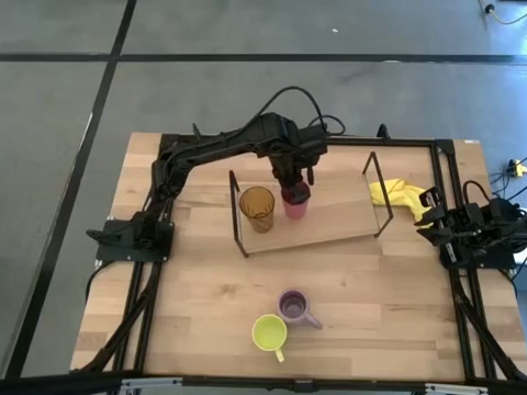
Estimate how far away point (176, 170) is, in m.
0.693
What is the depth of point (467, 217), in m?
0.759
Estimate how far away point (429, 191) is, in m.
0.830
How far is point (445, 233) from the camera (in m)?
0.768
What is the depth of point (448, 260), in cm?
79.9
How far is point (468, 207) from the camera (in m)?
0.750
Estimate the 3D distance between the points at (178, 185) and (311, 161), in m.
0.300
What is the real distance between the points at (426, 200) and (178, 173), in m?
0.576
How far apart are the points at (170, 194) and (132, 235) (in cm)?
31.3
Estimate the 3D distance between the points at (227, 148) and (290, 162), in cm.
15.9
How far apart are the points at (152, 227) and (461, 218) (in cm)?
75.3
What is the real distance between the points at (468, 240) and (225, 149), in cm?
66.3
